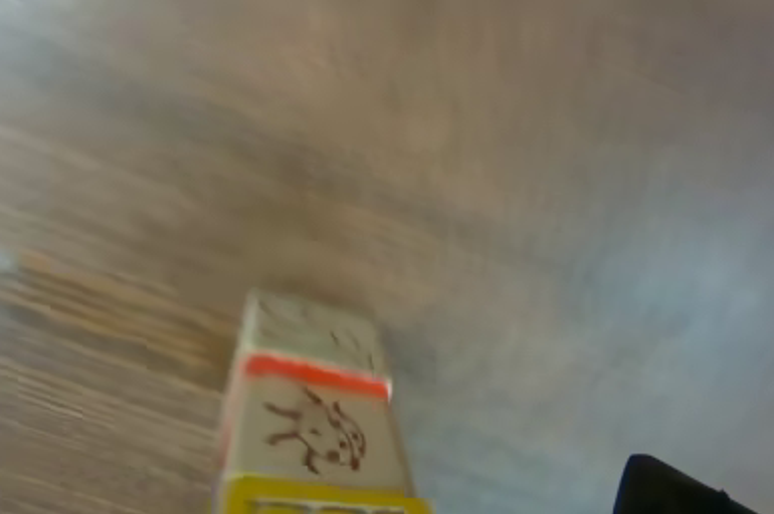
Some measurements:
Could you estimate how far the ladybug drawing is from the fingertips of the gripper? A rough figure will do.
0.02 m.
